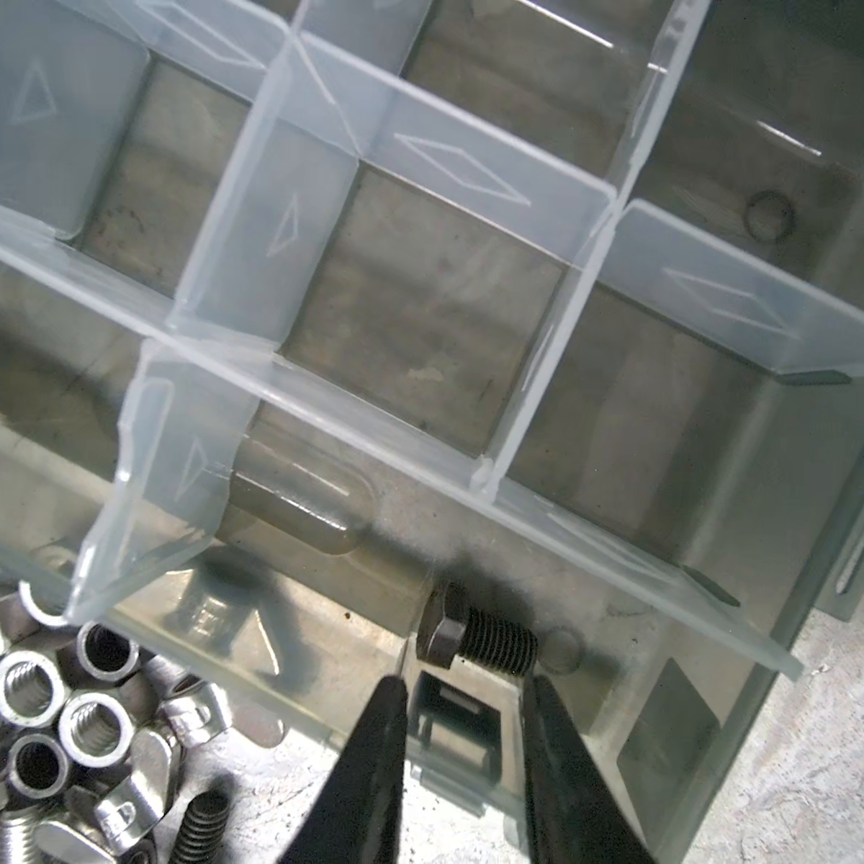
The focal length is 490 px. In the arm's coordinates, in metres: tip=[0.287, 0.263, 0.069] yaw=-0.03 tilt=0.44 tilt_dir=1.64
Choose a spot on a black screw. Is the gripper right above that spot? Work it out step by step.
Black screw: pixel (208, 808)
Where the gripper would land: (460, 618)
Offset right in the picture ≈ -0.082 m
Offset up in the picture ≈ -0.065 m
Picture right, in the arm's axes = (cos(yaw), sin(yaw)) = (cos(-0.03), sin(-0.03)) = (1.000, -0.030)
Picture up, in the arm's axes = (-sin(yaw), cos(yaw)) = (0.030, 1.000)
Move = offset right × picture right + offset up × picture up = -0.082 × (1.000, -0.030) + (-0.065) × (0.030, 1.000) = (-0.084, -0.063) m
Target = tip + move = (0.287, 0.263) + (-0.084, -0.063) = (0.203, 0.200) m
Distance to move = √((-0.084)² + (-0.063)²) = 0.105 m
Lined up (within 0.02 m)? 0.105 ≥ 0.02, so no
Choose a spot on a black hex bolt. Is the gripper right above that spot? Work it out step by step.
Black hex bolt: pixel (496, 643)
Where the gripper would land: (460, 618)
Offset right in the picture ≈ 0.010 m
Offset up in the picture ≈ -0.010 m
Picture right, in the arm's axes = (cos(yaw), sin(yaw)) = (cos(-0.03), sin(-0.03)) = (1.000, -0.030)
Picture up, in the arm's axes = (-sin(yaw), cos(yaw)) = (0.030, 1.000)
Move = offset right × picture right + offset up × picture up = 0.010 × (1.000, -0.030) + (-0.010) × (0.030, 1.000) = (0.010, -0.010) m
Target = tip + move = (0.287, 0.263) + (0.010, -0.010) = (0.297, 0.253) m
Distance to move = √(0.010² + (-0.010)²) = 0.014 m
Lined up (within 0.02 m)? 0.014 < 0.02, so yes
